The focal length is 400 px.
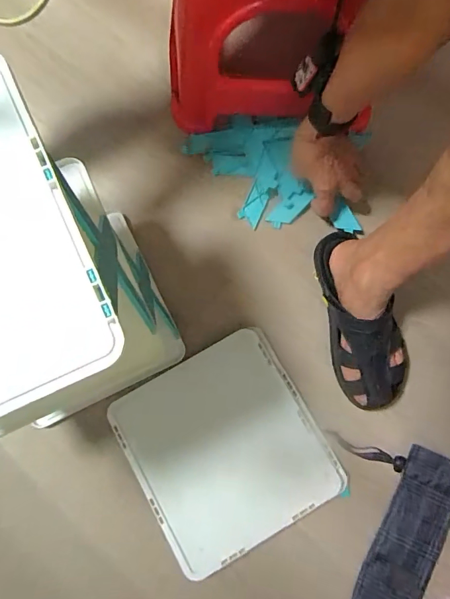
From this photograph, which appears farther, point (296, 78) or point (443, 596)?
point (443, 596)

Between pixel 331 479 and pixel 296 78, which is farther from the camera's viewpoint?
pixel 331 479

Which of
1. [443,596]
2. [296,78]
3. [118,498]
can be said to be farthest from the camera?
[118,498]

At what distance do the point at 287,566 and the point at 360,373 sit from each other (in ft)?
0.876

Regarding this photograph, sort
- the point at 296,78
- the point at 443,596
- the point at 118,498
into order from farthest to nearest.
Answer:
the point at 118,498 > the point at 443,596 > the point at 296,78

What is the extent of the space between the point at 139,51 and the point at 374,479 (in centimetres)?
76.1

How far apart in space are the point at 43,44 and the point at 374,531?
0.907m

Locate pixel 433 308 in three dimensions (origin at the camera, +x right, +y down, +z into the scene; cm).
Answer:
(30.8, 1.3, 58.5)

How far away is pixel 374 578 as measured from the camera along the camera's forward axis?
1.663ft

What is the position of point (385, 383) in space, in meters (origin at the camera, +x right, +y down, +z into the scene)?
(0.218, 0.114, 0.538)

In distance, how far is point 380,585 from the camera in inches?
19.88

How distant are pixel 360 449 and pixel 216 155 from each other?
49.1 centimetres

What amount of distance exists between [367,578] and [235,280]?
43.2 centimetres

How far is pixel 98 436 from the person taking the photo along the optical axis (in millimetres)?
667

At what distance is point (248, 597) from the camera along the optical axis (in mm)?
503

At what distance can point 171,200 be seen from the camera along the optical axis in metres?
0.631

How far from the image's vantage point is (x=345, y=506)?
0.530 meters

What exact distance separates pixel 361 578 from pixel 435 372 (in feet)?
0.954

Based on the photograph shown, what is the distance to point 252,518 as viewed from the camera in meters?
0.531

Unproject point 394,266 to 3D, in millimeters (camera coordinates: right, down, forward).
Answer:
(188, -37, 439)

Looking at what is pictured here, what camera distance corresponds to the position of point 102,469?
649 mm

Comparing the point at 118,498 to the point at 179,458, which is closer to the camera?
the point at 179,458

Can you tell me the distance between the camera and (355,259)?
50.4 centimetres
